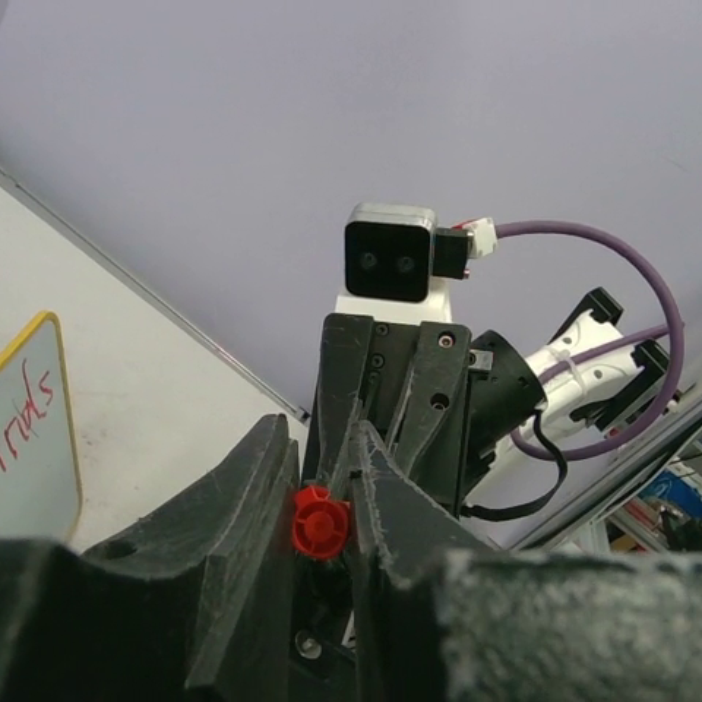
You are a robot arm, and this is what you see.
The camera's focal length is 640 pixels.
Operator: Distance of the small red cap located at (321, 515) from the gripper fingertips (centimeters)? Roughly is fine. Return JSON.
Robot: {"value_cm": 3}
